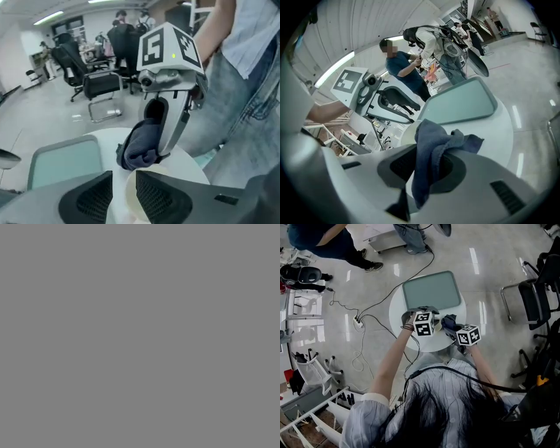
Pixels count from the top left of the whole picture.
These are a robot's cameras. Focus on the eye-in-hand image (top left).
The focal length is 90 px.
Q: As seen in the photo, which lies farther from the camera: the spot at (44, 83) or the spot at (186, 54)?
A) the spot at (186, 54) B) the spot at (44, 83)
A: B
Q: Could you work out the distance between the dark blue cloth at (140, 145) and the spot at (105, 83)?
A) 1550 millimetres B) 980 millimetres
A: B
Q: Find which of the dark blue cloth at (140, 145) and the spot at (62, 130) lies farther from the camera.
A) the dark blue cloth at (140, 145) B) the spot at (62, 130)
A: B
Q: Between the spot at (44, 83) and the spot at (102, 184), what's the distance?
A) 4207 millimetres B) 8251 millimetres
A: A
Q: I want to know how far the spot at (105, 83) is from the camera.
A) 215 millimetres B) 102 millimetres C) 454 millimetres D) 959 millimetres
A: D
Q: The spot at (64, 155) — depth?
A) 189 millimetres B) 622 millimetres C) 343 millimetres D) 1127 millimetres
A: A
